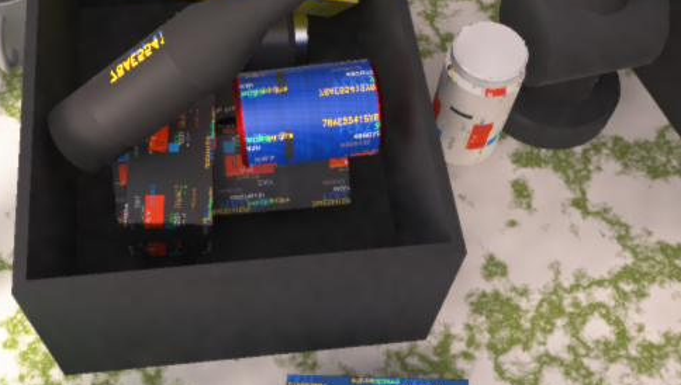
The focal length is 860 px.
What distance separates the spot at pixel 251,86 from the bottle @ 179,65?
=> 68 millimeters
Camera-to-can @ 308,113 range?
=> 633 millimeters
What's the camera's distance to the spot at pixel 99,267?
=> 733 millimeters
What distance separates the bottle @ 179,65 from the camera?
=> 585 millimeters
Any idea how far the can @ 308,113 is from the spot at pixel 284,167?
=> 89 millimeters
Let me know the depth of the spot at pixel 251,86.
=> 636 millimeters
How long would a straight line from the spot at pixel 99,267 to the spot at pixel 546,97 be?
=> 434 millimeters
